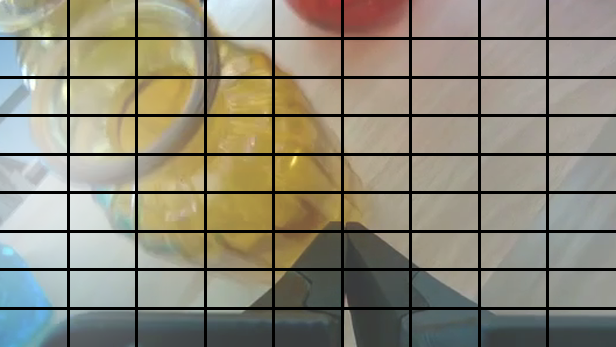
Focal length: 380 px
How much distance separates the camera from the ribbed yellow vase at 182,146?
about 8 cm
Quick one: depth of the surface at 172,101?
about 9 cm
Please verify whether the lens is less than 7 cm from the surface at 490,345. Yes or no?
yes
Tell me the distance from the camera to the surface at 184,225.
about 9 cm
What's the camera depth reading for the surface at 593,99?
about 15 cm
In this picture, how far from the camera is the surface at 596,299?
about 17 cm
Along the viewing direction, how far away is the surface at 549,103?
about 15 cm
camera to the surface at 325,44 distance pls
about 19 cm
